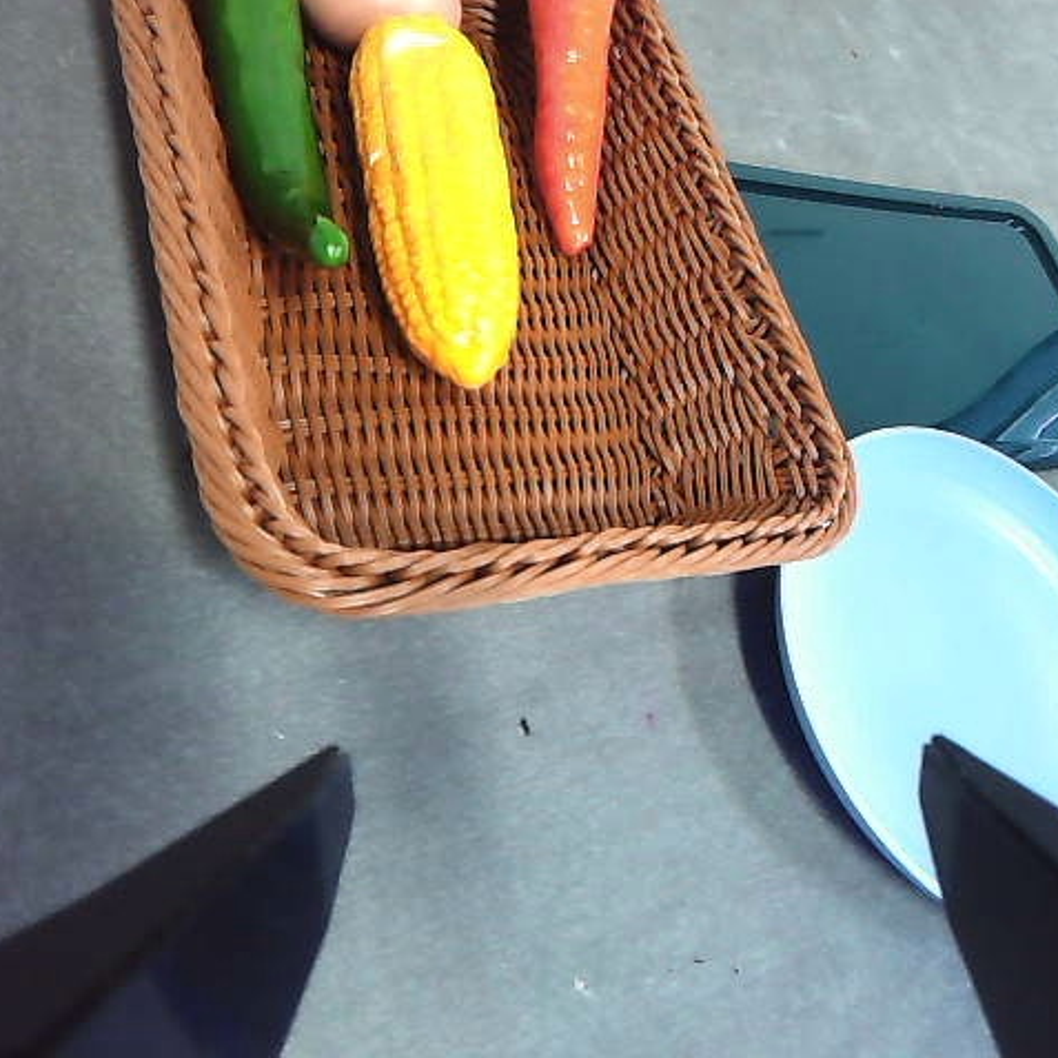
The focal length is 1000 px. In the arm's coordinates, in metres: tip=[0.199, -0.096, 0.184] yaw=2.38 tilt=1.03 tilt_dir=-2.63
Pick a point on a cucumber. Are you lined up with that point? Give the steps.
Cucumber: at (271, 107)
Where the gripper would land if lowered vertically: (352, 1002)
Gap right in the image ~ -0.074 m
Gap up in the image ~ 0.240 m
Image right, in the arm's axes = (cos(yaw), sin(yaw)) = (cos(2.38), sin(2.38)) = (-0.724, 0.690)
Image up, in the arm's axes = (-sin(yaw), cos(yaw)) = (-0.690, -0.724)
Move = gap right * image right + gap up * image up = -0.074 * (-0.724, 0.690) + 0.240 * (-0.690, -0.724) = (-0.112, -0.225) m
Goal = tip + move = (0.199, -0.096) + (-0.112, -0.225) = (0.087, -0.321) m
Length of the move = sqrt((-0.112)**2 + (-0.225)**2) = 0.251 m
Lined up (within 0.02 m)? 0.251 >= 0.02, so no
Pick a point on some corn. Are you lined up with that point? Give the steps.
Corn: at (440, 191)
Where the gripper would land if lowered vertically: (352, 1002)
Gap right in the image ~ -0.023 m, ignoring height (the point only appears right of the landing spot because of the viewpoint)
Gap up in the image ~ 0.212 m
Image right, in the arm's axes = (cos(yaw), sin(yaw)) = (cos(2.38), sin(2.38)) = (-0.724, 0.690)
Image up, in the arm's axes = (-sin(yaw), cos(yaw)) = (-0.690, -0.724)
Move = gap right * image right + gap up * image up = -0.023 * (-0.724, 0.690) + 0.212 * (-0.690, -0.724) = (-0.130, -0.169) m
Goal = tip + move = (0.199, -0.096) + (-0.130, -0.169) = (0.069, -0.265) m
Length of the move = sqrt((-0.130)**2 + (-0.169)**2) = 0.213 m
Lined up (within 0.02 m)? 0.213 >= 0.02, so no
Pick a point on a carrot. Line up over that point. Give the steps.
Carrot: at (573, 116)
Where the gripper would land if lowered vertically: (352, 1002)
Gap right in the image ~ 0.022 m
Gap up in the image ~ 0.291 m
Image right, in the arm's axes = (cos(yaw), sin(yaw)) = (cos(2.38), sin(2.38)) = (-0.724, 0.690)
Image up, in the arm's axes = (-sin(yaw), cos(yaw)) = (-0.690, -0.724)
Move = gap right * image right + gap up * image up = 0.022 * (-0.724, 0.690) + 0.291 * (-0.690, -0.724) = (-0.217, -0.196) m
Goal = tip + move = (0.199, -0.096) + (-0.217, -0.196) = (-0.018, -0.292) m
Length of the move = sqrt((-0.217)**2 + (-0.196)**2) = 0.292 m
Lined up before moving (within 0.02 m)? 0.292 >= 0.02, so no
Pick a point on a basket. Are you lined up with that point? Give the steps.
Basket: at (471, 418)
Where the gripper would land if lowered vertically: (352, 1002)
Gap right in the image ~ 0.006 m
Gap up in the image ~ 0.172 m
Image right, in the arm's axes = (cos(yaw), sin(yaw)) = (cos(2.38), sin(2.38)) = (-0.724, 0.690)
Image up, in the arm's axes = (-sin(yaw), cos(yaw)) = (-0.690, -0.724)
Move = gap right * image right + gap up * image up = 0.006 * (-0.724, 0.690) + 0.172 * (-0.690, -0.724) = (-0.123, -0.120) m
Goal = tip + move = (0.199, -0.096) + (-0.123, -0.120) = (0.076, -0.216) m
Length of the move = sqrt((-0.123)**2 + (-0.120)**2) = 0.172 m
Lined up (within 0.02 m)? 0.172 >= 0.02, so no
